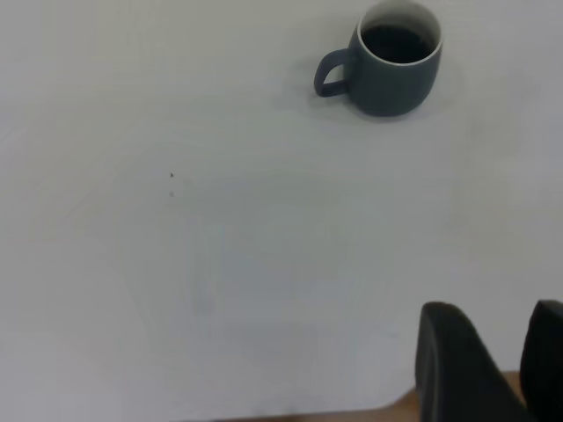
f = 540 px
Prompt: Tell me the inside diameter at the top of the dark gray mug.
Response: 0.07m.

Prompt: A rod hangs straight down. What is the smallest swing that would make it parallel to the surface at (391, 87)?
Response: 6°.

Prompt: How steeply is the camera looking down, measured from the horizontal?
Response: 68°.

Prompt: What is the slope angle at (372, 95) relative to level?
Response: 86°.

